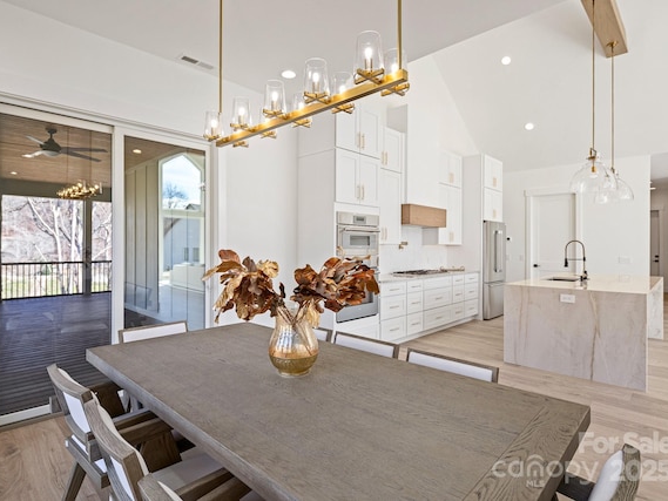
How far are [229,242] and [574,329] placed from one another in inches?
139

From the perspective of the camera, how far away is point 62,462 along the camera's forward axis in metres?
2.18

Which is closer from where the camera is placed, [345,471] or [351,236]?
[345,471]

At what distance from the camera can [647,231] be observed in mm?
6444

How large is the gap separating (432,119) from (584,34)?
2239mm

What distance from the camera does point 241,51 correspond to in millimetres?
3163

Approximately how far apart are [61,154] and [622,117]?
25.0 feet

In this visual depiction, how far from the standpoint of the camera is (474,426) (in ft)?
3.79

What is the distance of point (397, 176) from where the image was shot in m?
4.97

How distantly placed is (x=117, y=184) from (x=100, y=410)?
2498mm

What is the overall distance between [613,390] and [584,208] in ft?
15.1

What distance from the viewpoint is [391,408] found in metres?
1.26

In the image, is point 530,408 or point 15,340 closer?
point 530,408

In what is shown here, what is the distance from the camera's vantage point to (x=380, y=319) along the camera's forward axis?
4447mm

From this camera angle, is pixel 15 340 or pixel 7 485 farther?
pixel 15 340

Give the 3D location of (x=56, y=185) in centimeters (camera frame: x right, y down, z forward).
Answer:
(-214, -50, 283)

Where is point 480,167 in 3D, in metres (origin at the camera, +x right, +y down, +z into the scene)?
(2.47, -1.40, 6.37)

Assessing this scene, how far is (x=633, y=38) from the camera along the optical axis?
5.21 m

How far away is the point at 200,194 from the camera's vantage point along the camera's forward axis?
3.68 metres

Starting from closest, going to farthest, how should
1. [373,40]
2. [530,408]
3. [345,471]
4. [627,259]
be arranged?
[345,471]
[530,408]
[373,40]
[627,259]

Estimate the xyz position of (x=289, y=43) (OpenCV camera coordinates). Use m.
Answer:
(-0.37, -1.70, 3.06)

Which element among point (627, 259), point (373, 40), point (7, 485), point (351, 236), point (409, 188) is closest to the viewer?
point (373, 40)

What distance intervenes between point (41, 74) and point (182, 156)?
120 cm
